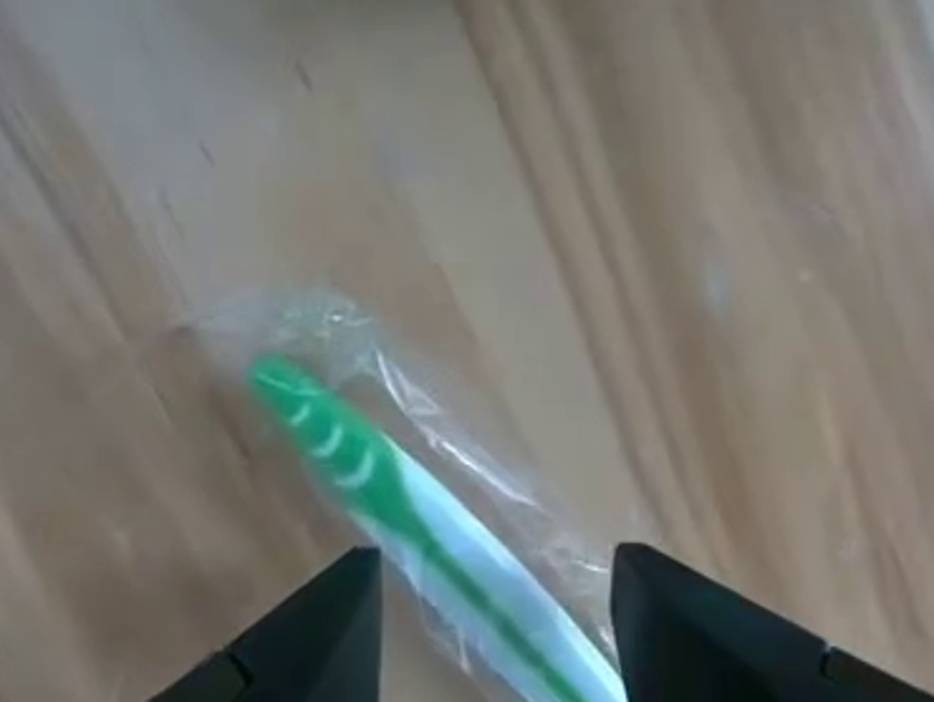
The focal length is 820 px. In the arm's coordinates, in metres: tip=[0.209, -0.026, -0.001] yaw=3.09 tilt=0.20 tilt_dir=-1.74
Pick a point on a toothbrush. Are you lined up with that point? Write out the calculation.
Toothbrush: pixel (463, 571)
Where the gripper would land: (505, 552)
Offset right in the image ≈ -0.006 m
Offset up in the image ≈ -0.002 m
Image right, in the arm's axes = (cos(yaw), sin(yaw)) = (cos(3.09), sin(3.09)) = (-0.999, 0.052)
Image up, in the arm's axes = (-sin(yaw), cos(yaw)) = (-0.052, -0.999)
Move = offset right × image right + offset up × image up = -0.006 × (-0.999, 0.052) + (-0.002) × (-0.052, -0.999) = (0.006, 0.002) m
New position = tip + move = (0.209, -0.026) + (0.006, 0.002) = (0.215, -0.024) m
Length of the move = √(0.006² + 0.002²) = 0.006 m
Lined up (within 0.02 m)? 0.006 < 0.02, so yes
